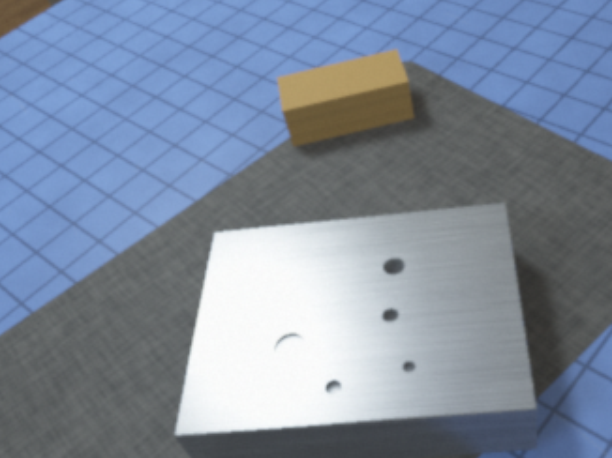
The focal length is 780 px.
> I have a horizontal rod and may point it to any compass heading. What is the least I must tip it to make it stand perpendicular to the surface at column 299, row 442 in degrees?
~0°
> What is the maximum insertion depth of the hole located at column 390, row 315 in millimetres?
~6 millimetres
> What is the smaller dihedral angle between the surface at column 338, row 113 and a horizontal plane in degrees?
~90°
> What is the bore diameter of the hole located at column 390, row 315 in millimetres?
~9 millimetres
